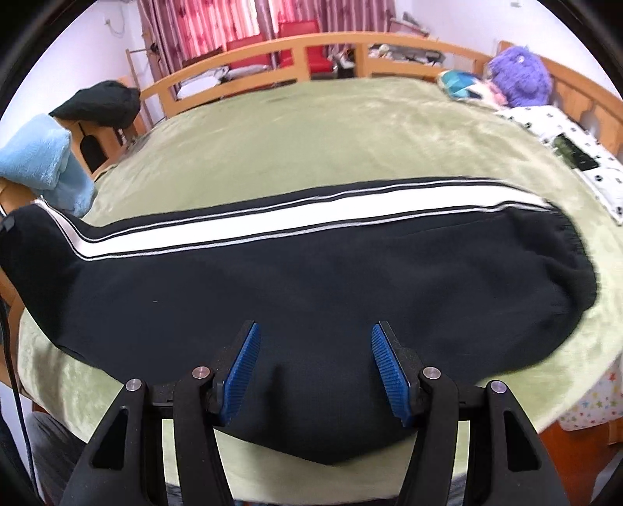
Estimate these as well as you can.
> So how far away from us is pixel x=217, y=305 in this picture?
21.7 centimeters.
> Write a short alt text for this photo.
A robot gripper with blue finger pads reaches toward black clothing spread out on a bed.
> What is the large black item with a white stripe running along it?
It looks like a pair of track pants laid out sideways.
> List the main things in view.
Gripper, black striped garment, bed with green cover, wooden bed frame, blue cloth, fluffy purple item, spotted pillow, red chairs, curtains
